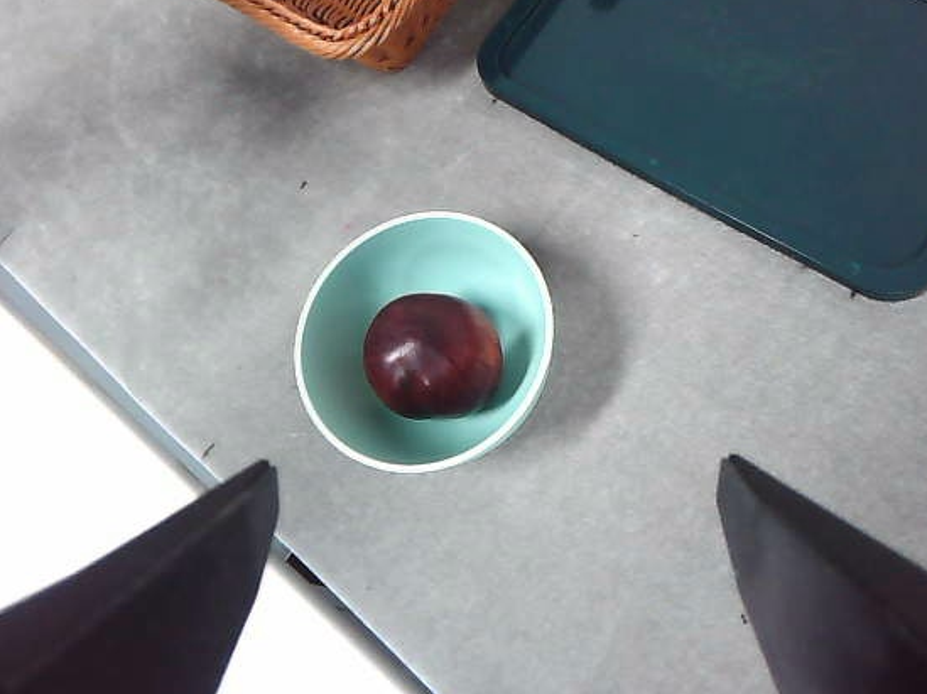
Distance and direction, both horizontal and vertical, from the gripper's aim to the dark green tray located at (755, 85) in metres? right 0.131, then up 0.033
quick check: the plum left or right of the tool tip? left
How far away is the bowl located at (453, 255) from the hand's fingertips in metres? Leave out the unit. 0.259
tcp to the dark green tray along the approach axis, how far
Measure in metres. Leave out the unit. 0.300
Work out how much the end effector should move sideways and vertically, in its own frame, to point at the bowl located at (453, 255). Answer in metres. left 0.023, then down 0.044
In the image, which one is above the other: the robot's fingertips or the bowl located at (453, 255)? the bowl located at (453, 255)
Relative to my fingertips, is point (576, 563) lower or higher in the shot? lower
